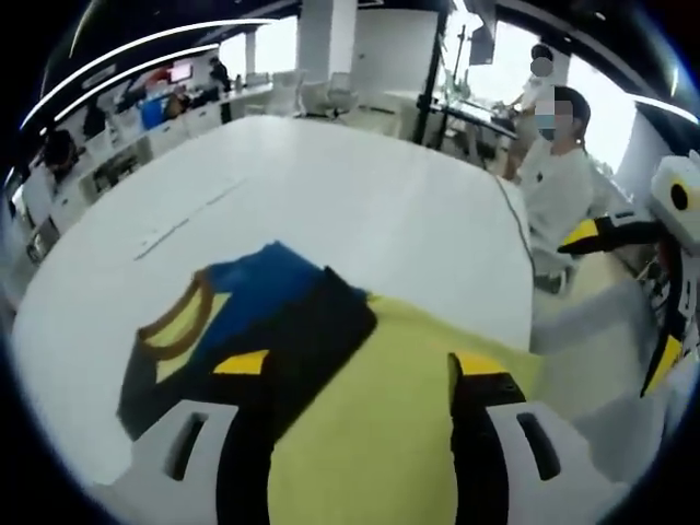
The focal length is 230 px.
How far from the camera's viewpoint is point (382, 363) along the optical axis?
0.684 ft

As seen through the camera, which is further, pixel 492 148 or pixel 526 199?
pixel 492 148

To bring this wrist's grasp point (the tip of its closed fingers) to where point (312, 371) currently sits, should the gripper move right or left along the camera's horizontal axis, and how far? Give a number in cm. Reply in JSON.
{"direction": "left", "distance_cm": 4.2}

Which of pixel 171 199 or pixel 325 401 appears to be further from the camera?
pixel 171 199

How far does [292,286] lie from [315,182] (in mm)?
255

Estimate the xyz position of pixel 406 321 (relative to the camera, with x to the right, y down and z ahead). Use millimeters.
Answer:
(51, 71, 243)

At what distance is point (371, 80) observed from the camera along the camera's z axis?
3820mm

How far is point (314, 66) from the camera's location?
3055 millimetres

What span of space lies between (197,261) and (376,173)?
38.9 cm

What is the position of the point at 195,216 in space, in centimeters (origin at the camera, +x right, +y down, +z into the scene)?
(-30.4, -7.4, 34.7)

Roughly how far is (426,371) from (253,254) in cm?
25.5

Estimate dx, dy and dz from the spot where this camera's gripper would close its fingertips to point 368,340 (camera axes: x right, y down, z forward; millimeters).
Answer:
(11, 36, 101)

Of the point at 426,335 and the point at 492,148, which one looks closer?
the point at 426,335

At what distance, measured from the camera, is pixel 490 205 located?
44.1cm

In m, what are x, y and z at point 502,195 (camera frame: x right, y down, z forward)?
(0.357, -0.151, 0.486)

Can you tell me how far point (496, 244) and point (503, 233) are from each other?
0.161ft

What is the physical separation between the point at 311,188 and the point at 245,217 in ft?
0.442

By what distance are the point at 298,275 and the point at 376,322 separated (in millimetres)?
107

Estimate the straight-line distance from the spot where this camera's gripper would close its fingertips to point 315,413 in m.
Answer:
0.106

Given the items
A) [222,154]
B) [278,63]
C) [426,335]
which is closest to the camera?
[426,335]

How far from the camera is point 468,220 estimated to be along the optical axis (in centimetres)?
39.1

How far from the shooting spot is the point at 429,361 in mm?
211

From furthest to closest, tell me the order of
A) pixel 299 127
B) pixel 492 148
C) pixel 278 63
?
1. pixel 278 63
2. pixel 492 148
3. pixel 299 127

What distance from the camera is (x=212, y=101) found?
1.629m

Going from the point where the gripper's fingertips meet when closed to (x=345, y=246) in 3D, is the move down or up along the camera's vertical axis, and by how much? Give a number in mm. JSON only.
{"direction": "up", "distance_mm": 63}

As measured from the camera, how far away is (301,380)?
0.618 feet

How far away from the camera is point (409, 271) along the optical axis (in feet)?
0.969
